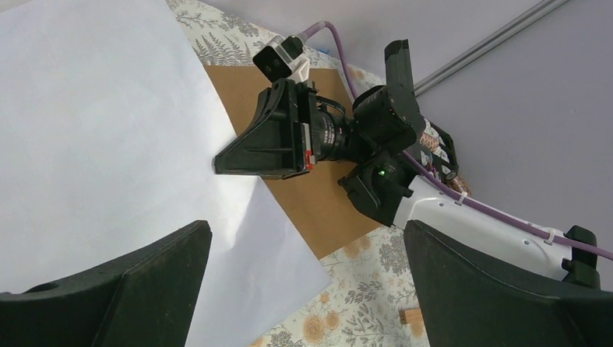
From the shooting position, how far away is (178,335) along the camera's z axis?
0.113 meters

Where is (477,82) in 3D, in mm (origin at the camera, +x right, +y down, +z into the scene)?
(473, -252, 913)

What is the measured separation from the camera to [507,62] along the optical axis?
2.804ft

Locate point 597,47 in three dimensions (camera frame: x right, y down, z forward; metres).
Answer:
(0.636, -0.275, 0.716)

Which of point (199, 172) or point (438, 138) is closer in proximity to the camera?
point (199, 172)

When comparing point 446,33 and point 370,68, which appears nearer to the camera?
point 446,33

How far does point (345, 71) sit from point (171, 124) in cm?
57.3

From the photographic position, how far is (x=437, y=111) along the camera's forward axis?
1.002 meters

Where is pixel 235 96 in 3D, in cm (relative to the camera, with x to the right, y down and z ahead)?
(-12.4, -13.6, 59.3)

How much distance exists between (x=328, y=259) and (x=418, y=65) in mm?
649

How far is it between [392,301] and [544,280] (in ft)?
2.033

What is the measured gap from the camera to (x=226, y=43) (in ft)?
2.060

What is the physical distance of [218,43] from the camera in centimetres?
61.5

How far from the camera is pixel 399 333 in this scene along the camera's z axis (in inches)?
24.49

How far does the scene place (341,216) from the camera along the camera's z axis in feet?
2.100

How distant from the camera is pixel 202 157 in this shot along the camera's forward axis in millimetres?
318

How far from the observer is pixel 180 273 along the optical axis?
0.370ft

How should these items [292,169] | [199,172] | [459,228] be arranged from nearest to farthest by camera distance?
[199,172] → [292,169] → [459,228]

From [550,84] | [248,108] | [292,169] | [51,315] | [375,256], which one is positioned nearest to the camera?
[51,315]

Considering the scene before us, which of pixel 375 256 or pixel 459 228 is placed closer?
pixel 459 228

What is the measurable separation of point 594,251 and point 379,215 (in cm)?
22.5

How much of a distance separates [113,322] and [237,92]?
557mm

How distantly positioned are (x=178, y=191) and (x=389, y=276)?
49.6cm
